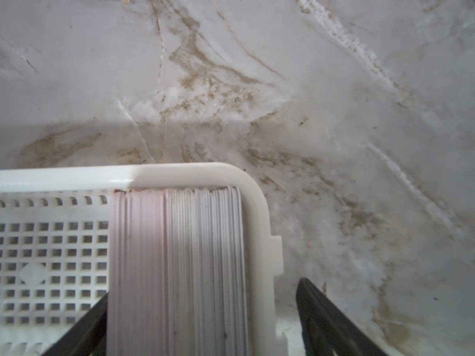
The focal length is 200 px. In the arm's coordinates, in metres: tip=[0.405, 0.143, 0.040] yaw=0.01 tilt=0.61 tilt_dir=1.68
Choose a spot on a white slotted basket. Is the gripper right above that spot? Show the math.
White slotted basket: pixel (21, 236)
Spot straight below the gripper: (215, 291)
Error right in the picture ≈ -0.122 m
Error up in the picture ≈ 0.019 m
Picture right, in the arm's axes = (cos(yaw), sin(yaw)) = (cos(0.01), sin(0.01)) = (1.000, 0.010)
Picture up, in the arm's axes = (-sin(yaw), cos(yaw)) = (-0.010, 1.000)
Move = error right × picture right + error up × picture up = -0.122 × (1.000, 0.010) + 0.019 × (-0.010, 1.000) = (-0.122, 0.018) m
Goal = tip + move = (0.405, 0.143) + (-0.122, 0.018) = (0.283, 0.161) m
Distance to move = √((-0.122)² + 0.018²) = 0.123 m
Lined up (within 0.02 m)? 0.123 ≥ 0.02, so no
